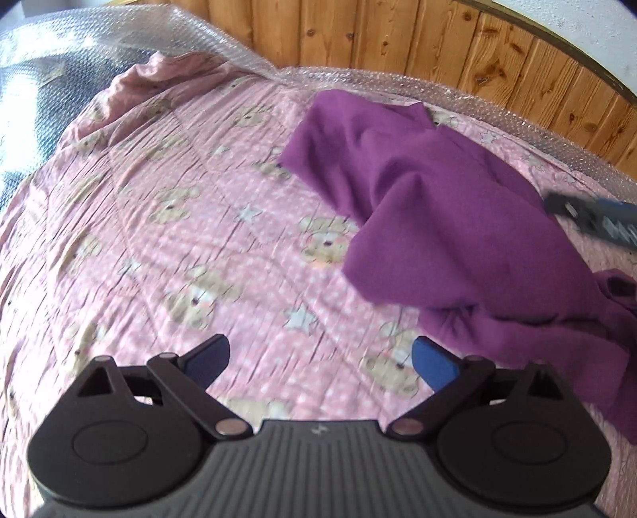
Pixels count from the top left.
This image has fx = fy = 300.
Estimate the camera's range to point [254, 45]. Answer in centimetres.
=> Somewhere near 40.8 cm.
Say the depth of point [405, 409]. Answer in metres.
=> 0.209 m or so.
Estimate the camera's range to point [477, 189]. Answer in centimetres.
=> It's about 23.0 cm away.
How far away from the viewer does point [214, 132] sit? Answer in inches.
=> Around 14.3 in.
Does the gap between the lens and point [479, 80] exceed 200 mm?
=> yes
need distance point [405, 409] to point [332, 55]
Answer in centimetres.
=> I get 50.7 cm.
